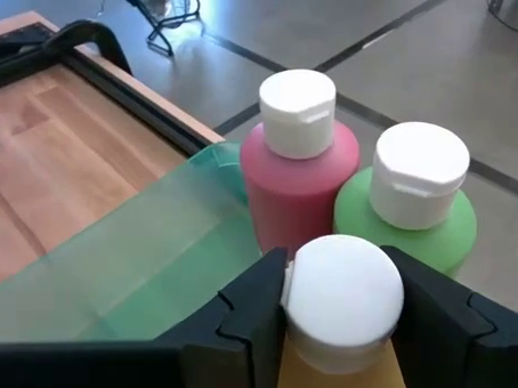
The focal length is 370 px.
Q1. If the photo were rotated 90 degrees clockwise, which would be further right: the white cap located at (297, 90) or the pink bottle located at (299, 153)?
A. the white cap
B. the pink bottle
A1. A

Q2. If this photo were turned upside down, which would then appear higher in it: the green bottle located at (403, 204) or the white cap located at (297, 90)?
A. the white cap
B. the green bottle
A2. B

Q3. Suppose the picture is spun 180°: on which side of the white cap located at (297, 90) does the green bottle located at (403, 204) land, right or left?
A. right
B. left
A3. B

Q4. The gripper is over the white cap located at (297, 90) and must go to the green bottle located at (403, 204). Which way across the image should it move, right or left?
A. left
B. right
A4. B

